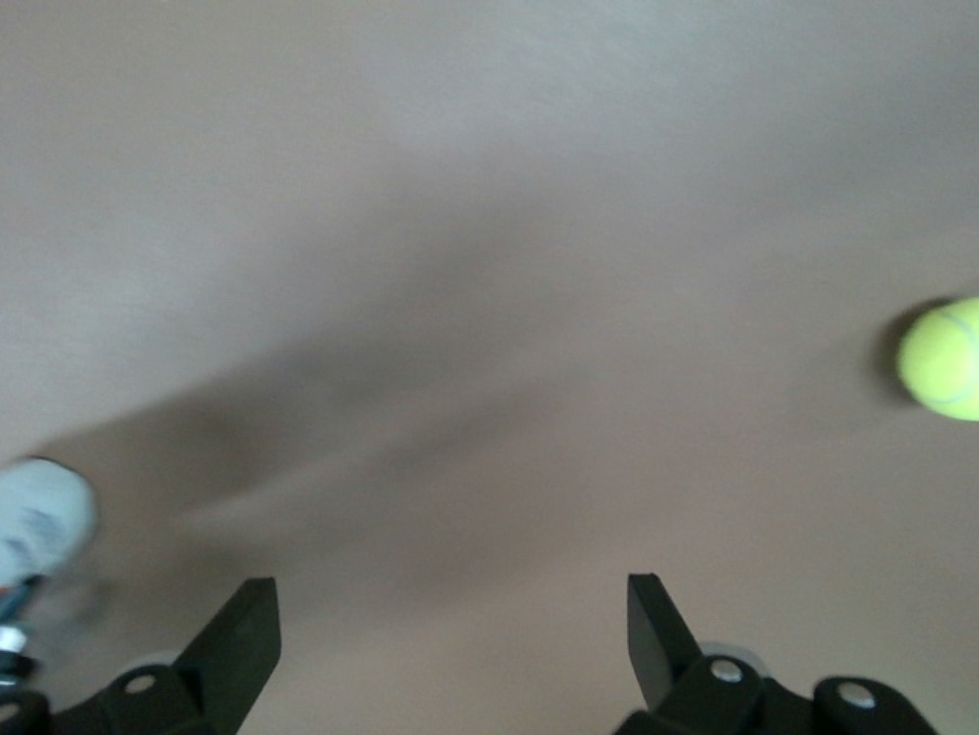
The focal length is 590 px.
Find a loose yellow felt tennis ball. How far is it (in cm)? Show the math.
Pixel: (941, 356)
Opposite edges: (936, 307), (936, 412)
Apparent span = 412 - 307 = 105 px
Actual span ≈ 5.8 cm
Distance = focal length · actual span / apparent span = 590 · 5.8 / 105 = 32.6 cm
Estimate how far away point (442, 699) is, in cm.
47.8
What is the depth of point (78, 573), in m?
0.437
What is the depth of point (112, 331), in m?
0.365
